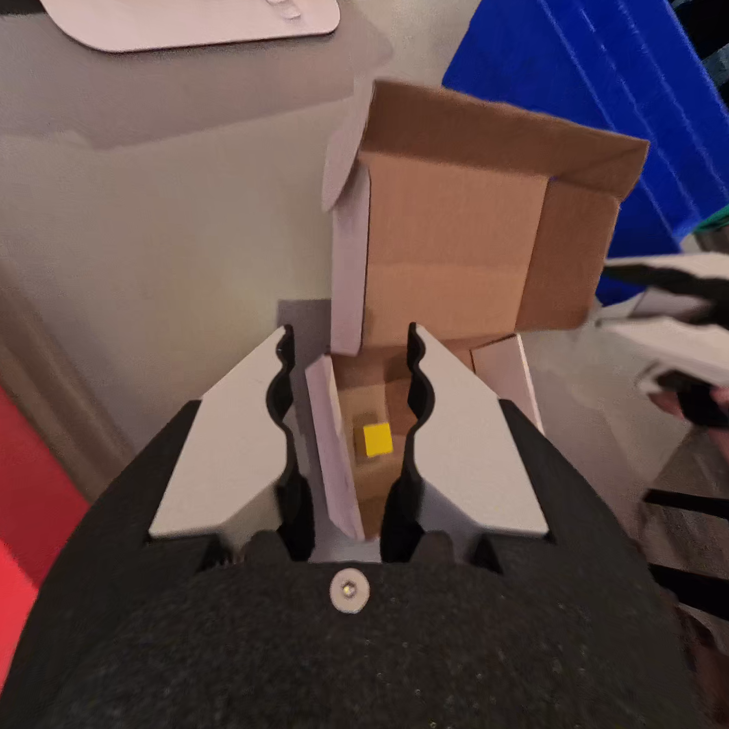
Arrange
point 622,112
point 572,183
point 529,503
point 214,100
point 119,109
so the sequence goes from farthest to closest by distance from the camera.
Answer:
point 622,112, point 214,100, point 119,109, point 572,183, point 529,503

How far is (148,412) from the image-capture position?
7.65 inches

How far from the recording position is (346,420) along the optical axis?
9.45 inches

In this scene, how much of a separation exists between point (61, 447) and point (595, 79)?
2.019ft

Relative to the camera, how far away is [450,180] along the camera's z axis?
0.172m

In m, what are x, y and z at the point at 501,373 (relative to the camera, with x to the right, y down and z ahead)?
(0.109, 0.007, 0.266)

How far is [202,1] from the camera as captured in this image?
246mm

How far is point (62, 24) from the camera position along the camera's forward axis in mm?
205

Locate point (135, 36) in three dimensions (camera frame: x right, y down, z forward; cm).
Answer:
(-16.0, -22.8, 22.2)

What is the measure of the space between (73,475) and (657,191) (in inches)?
24.41

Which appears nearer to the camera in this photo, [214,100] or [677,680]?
[677,680]

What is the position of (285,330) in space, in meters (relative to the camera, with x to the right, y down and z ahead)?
(-0.031, -0.013, 0.126)

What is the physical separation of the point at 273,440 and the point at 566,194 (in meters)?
0.217

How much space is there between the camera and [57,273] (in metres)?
0.187

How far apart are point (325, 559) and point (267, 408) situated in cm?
17.8

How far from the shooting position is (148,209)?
0.212m

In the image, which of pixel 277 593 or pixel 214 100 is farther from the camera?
pixel 214 100

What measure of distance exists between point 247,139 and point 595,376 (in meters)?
0.399

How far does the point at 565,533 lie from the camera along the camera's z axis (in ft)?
0.205

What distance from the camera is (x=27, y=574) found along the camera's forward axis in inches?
3.63

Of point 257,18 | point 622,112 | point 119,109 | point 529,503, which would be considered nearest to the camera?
point 529,503

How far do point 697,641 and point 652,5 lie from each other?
2.162 ft

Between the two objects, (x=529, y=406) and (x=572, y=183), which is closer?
(x=572, y=183)
